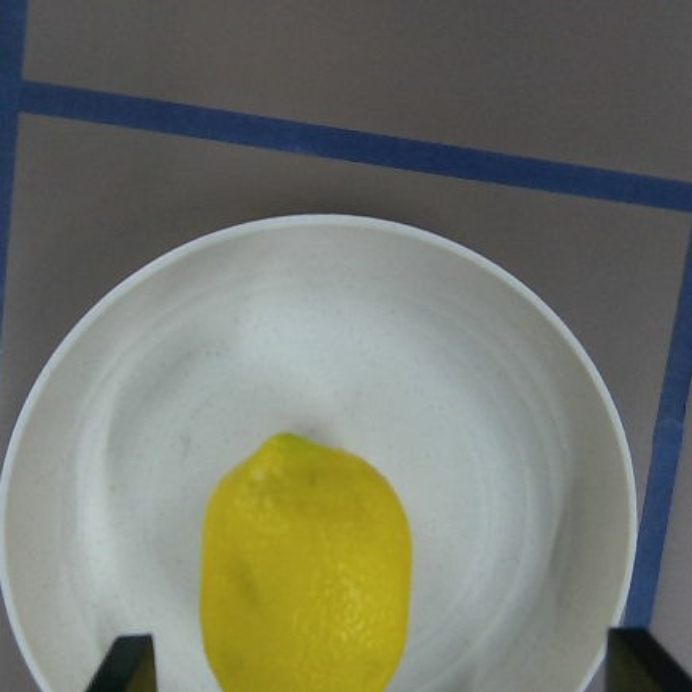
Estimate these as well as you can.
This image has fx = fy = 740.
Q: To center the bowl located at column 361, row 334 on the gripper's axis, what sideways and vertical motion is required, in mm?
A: Right: 1 mm, up: 63 mm.
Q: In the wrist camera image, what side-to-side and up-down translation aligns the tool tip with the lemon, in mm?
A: Left: 16 mm, up: 12 mm.
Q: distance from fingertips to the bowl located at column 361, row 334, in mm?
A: 111 mm.
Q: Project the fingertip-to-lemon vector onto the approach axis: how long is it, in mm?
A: 31 mm.
